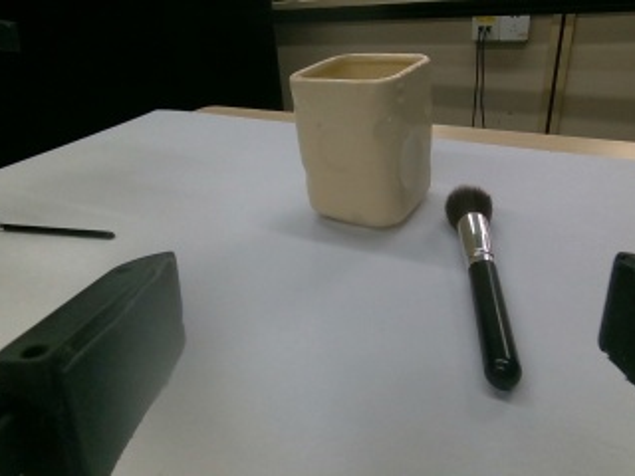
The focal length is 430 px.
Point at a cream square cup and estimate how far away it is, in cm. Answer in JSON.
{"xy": [362, 94], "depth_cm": 26.2}
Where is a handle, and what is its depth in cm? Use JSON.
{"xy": [501, 365], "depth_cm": 19.1}
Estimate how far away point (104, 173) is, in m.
0.479
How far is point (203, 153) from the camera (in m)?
0.499
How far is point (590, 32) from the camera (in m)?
1.235
